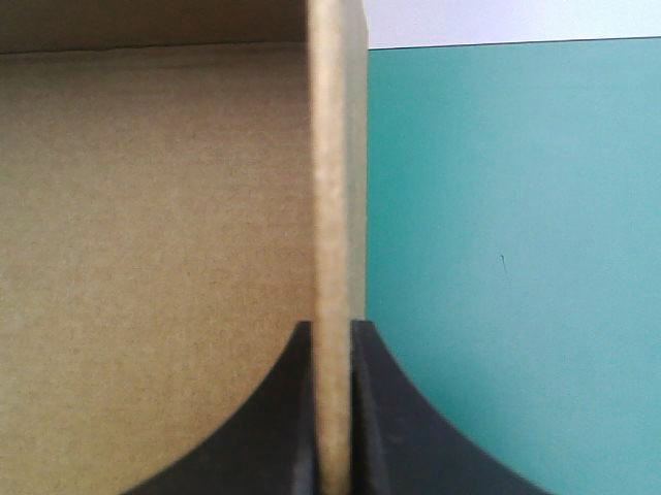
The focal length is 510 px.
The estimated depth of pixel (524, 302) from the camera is 36.2 cm.
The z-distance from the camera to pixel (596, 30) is 43.8 cm.
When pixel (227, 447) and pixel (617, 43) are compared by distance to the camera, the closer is pixel (227, 447).
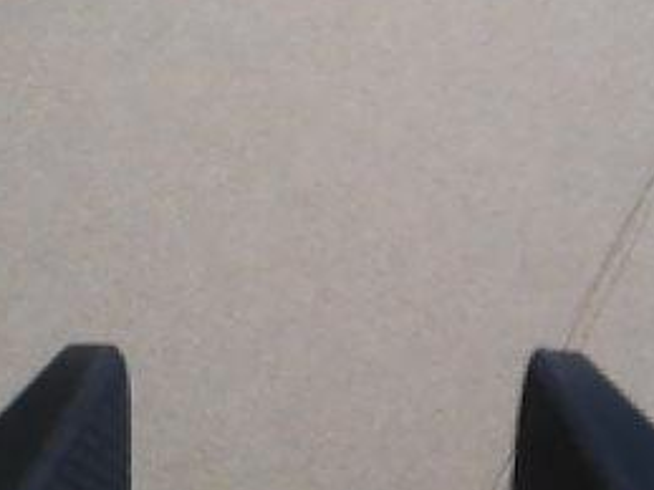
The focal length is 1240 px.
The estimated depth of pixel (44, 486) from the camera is 9.3 cm.
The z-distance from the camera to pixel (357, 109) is 34.5 cm.
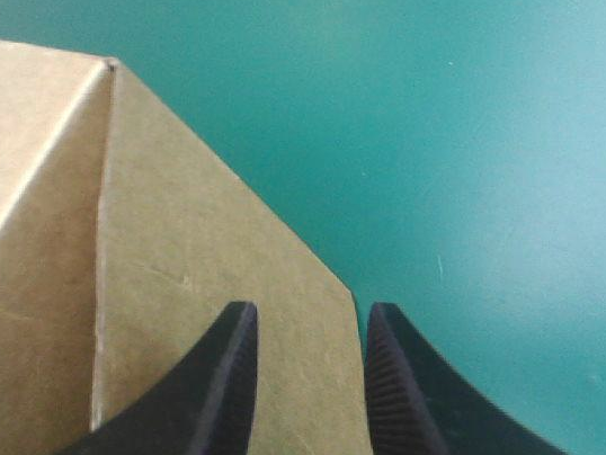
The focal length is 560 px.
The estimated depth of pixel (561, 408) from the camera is 23.2 cm.
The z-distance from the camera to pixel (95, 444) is 7.0 cm.
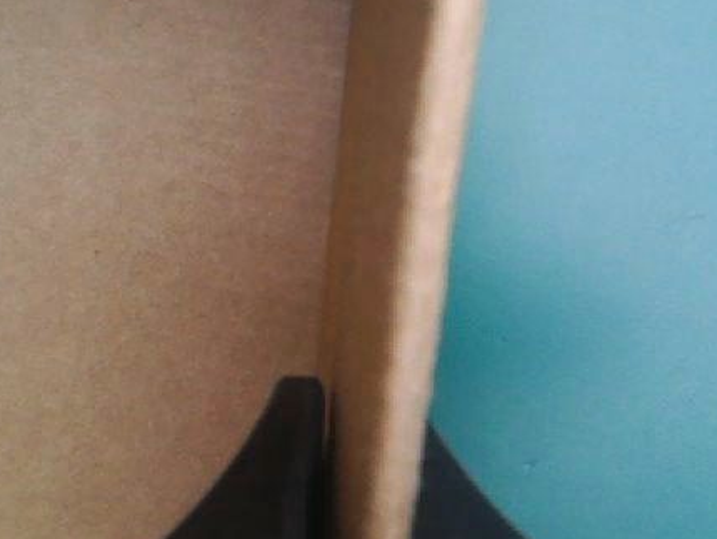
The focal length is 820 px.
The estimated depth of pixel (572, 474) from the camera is 17.7 cm.
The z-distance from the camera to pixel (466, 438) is 17.6 cm.
